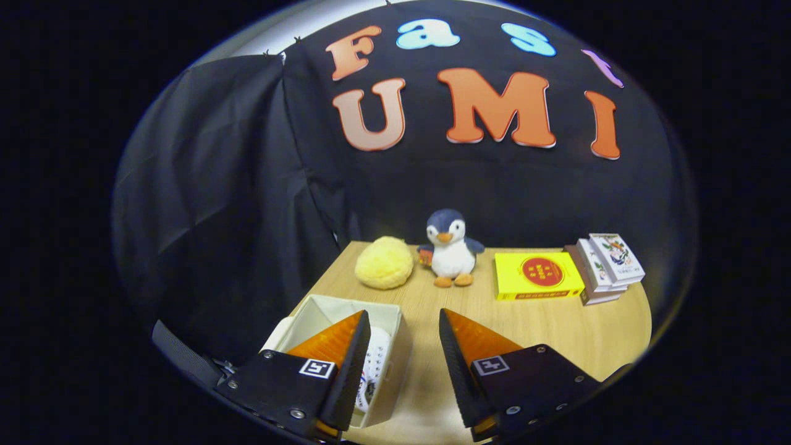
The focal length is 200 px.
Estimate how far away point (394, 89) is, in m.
0.54
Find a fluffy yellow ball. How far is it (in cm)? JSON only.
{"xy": [383, 267], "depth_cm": 50.2}
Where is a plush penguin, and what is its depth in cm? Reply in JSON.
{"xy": [454, 249], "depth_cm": 50.4}
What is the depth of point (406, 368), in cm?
31.5
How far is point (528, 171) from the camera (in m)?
0.53
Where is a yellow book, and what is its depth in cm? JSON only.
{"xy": [536, 275], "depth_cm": 44.8}
